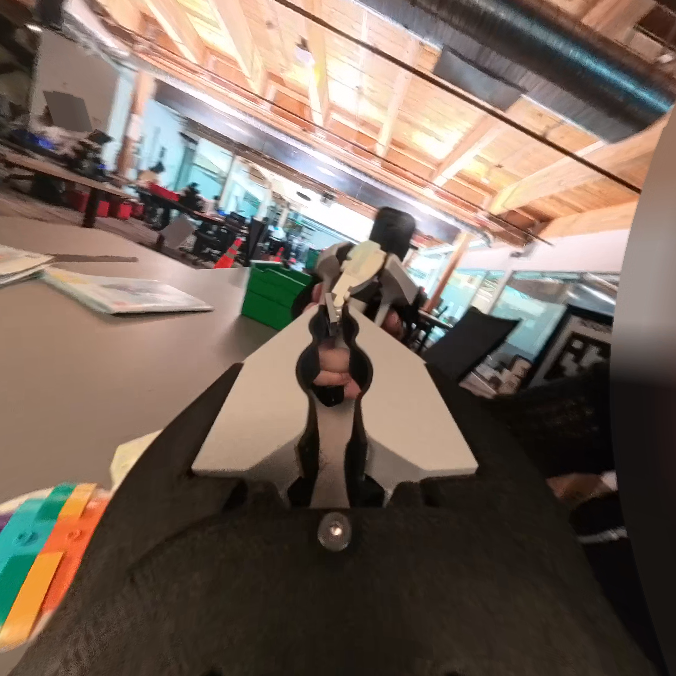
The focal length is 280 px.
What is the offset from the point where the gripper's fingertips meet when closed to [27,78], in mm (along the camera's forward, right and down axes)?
(4314, -4887, -4074)

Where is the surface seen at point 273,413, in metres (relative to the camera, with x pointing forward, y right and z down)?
(0.077, -0.018, 0.020)

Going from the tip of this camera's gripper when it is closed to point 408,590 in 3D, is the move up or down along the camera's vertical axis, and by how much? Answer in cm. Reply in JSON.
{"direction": "down", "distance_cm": 5.4}

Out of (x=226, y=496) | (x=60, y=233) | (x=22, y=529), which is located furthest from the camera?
(x=60, y=233)

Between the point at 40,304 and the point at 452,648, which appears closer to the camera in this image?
the point at 452,648

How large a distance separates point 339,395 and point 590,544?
253mm

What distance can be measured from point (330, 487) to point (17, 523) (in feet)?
0.578

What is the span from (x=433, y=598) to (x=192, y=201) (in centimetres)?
499.0

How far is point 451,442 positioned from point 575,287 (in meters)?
5.926

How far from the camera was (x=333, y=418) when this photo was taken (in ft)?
1.094

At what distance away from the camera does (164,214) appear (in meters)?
4.277

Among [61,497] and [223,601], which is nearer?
[223,601]

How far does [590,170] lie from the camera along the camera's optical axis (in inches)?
132.42

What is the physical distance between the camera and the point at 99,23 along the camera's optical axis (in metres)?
4.646

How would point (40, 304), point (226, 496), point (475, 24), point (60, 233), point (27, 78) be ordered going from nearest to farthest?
1. point (226, 496)
2. point (40, 304)
3. point (60, 233)
4. point (475, 24)
5. point (27, 78)

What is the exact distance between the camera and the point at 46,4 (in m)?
2.015

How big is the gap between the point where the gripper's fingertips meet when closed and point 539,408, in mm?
316

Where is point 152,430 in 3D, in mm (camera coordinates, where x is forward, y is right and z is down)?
(208, -136, 68)

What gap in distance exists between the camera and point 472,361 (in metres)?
0.883

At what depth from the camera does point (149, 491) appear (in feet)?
0.195

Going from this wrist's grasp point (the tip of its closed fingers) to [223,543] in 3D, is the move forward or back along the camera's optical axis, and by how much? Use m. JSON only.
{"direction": "back", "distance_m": 0.104}

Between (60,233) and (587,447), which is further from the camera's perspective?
(60,233)

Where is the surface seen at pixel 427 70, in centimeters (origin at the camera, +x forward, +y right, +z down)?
(321.4, 101.9, -303.0)

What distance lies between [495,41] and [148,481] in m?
2.851

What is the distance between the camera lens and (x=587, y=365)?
0.739m

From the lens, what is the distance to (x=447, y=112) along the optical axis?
3946 mm

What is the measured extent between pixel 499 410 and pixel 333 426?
216 millimetres
